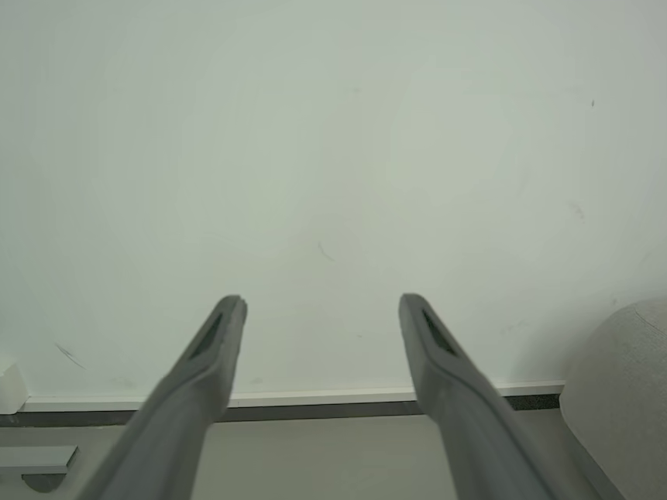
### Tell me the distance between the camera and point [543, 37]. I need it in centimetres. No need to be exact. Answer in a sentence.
It's 55 cm away.

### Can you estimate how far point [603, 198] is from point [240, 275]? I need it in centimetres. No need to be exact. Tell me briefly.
Approximately 62 cm.

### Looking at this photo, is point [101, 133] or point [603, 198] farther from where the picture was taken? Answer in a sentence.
Point [603, 198] is deeper.

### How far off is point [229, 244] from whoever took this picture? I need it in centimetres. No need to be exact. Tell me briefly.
61 cm from the camera.

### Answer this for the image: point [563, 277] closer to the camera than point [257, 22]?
no

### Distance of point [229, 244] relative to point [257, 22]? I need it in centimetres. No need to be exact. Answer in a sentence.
It comes to 32 cm.

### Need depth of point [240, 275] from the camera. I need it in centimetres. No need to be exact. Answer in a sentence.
It's about 63 cm away.

